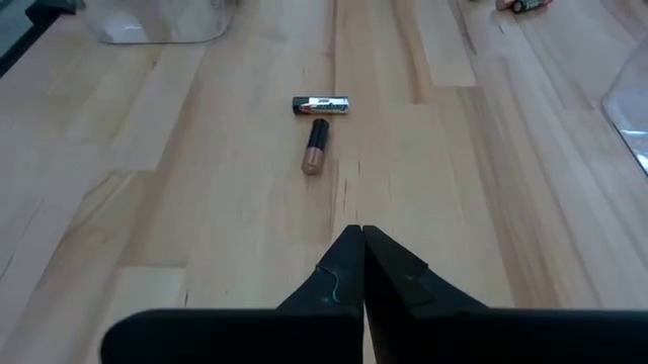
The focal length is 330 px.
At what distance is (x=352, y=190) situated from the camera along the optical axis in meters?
0.241

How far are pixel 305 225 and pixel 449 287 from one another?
16.5 cm

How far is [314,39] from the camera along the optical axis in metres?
0.356

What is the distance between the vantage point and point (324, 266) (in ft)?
0.246

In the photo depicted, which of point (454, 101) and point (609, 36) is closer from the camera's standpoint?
point (454, 101)

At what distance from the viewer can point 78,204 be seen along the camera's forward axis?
0.780 feet

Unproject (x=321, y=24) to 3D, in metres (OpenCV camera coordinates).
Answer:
(-0.006, -0.181, 0.373)

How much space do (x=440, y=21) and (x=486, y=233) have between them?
0.269 metres

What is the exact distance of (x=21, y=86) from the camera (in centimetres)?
31.9

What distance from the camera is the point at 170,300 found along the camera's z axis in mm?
197

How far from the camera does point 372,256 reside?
3.23 inches

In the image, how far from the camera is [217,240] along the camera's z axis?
220 mm

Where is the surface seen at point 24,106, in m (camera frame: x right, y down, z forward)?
(-0.278, -0.071, 0.301)

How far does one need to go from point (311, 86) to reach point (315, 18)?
0.401 feet

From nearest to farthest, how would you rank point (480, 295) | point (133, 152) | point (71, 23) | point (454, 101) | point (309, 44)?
point (480, 295)
point (133, 152)
point (454, 101)
point (309, 44)
point (71, 23)

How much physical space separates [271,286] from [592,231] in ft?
0.706

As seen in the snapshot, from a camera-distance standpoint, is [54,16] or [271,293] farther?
[54,16]
